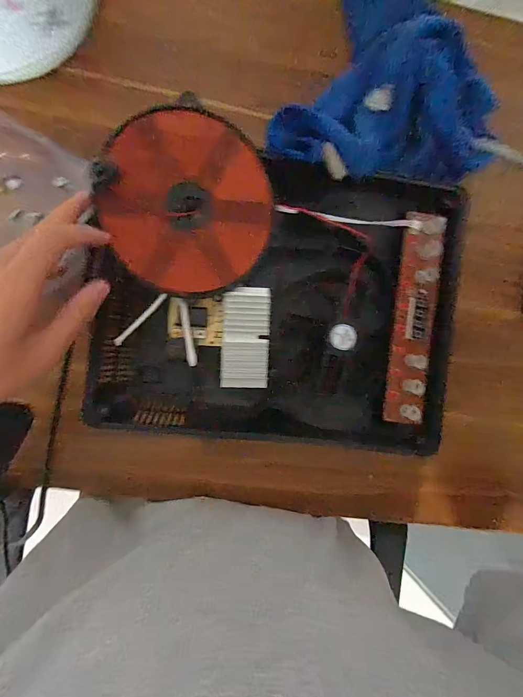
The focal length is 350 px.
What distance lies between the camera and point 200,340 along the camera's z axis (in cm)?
34.8

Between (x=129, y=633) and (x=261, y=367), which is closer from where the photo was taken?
(x=129, y=633)

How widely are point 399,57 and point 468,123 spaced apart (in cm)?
9.5

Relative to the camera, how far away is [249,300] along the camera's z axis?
34.4 centimetres

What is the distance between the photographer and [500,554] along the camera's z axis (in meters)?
0.465

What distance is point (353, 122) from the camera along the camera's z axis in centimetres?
33.9

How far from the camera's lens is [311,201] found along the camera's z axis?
1.100ft

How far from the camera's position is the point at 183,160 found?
0.300 m

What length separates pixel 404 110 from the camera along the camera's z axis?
0.337 m

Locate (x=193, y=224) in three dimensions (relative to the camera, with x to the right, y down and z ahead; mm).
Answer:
(-63, -115, 320)

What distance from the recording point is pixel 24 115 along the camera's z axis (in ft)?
1.130

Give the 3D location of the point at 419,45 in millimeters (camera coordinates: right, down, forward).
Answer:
(153, -293, 334)

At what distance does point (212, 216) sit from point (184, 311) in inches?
3.65

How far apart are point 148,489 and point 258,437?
0.119m

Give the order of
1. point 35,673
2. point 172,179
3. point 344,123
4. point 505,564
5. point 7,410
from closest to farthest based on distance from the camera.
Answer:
point 35,673 → point 7,410 → point 172,179 → point 344,123 → point 505,564

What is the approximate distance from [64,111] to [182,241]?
20.9 centimetres

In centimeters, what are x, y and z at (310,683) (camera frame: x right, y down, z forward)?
(2.6, 17.7, 18.3)

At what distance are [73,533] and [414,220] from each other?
17.10 inches

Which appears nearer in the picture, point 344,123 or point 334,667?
point 334,667

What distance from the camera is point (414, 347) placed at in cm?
33.9

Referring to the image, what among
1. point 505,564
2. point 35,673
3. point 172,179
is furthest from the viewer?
point 505,564

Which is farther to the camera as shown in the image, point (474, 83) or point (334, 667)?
point (474, 83)

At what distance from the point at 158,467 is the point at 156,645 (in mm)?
156
